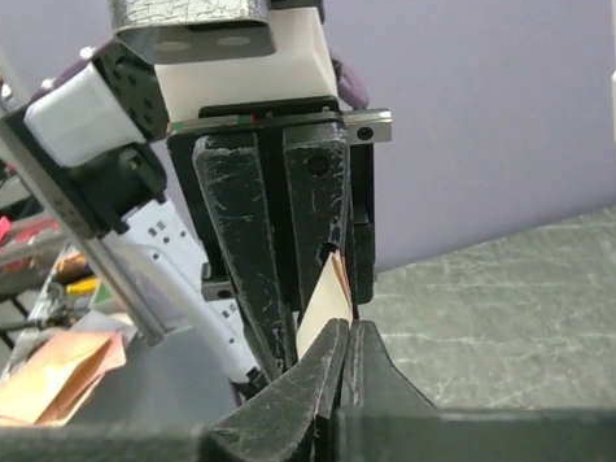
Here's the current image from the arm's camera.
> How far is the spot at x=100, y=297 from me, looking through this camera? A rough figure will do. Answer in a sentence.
Judging by eye, the spot at x=100, y=297 is 102 centimetres from the camera.
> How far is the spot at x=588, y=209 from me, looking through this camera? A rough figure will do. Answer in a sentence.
Judging by eye, the spot at x=588, y=209 is 84 centimetres from the camera.
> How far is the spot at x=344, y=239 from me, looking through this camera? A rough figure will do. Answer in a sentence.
Judging by eye, the spot at x=344, y=239 is 21 centimetres from the camera.
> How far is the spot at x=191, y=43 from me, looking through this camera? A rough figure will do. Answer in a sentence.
Judging by eye, the spot at x=191, y=43 is 17 centimetres from the camera.
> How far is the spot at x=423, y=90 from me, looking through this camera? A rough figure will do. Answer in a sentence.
Judging by eye, the spot at x=423, y=90 is 74 centimetres from the camera.
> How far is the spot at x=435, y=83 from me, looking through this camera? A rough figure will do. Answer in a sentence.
Judging by eye, the spot at x=435, y=83 is 73 centimetres from the camera.
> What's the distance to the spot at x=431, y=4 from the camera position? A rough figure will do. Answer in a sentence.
The z-distance from the camera to the spot at x=431, y=4 is 68 centimetres.
